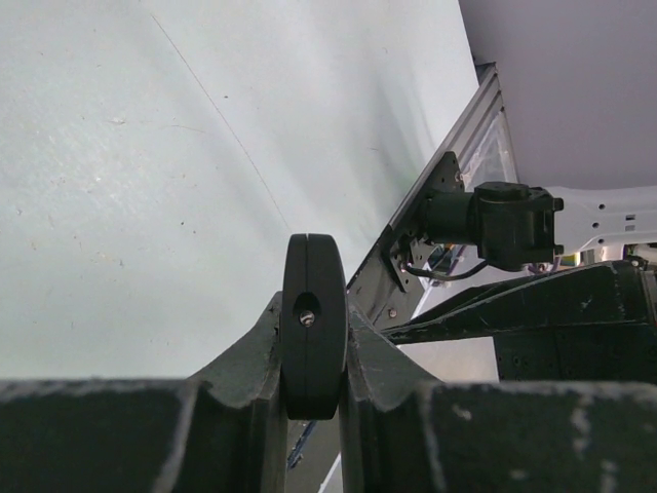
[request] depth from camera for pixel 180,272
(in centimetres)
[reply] 30.3 centimetres.
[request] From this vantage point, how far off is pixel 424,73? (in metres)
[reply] 0.536 metres.
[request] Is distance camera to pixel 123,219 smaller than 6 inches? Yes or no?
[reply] No.
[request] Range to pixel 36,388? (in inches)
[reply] 1.4 inches.
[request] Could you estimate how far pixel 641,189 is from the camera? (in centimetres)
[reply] 43.4 centimetres.
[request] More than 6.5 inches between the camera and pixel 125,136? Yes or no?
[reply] Yes.
